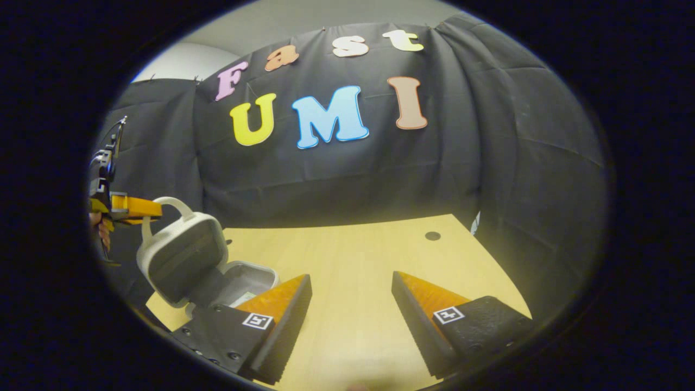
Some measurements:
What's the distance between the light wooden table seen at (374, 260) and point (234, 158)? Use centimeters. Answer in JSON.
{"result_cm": 95.7}
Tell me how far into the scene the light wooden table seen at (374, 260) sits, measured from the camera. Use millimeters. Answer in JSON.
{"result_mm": 472}
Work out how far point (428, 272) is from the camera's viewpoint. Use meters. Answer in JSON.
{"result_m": 0.384}
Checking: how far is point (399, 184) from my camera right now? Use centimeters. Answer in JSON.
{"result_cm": 75.4}
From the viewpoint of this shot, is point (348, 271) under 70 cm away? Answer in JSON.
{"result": true}
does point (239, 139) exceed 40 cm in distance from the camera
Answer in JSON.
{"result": true}
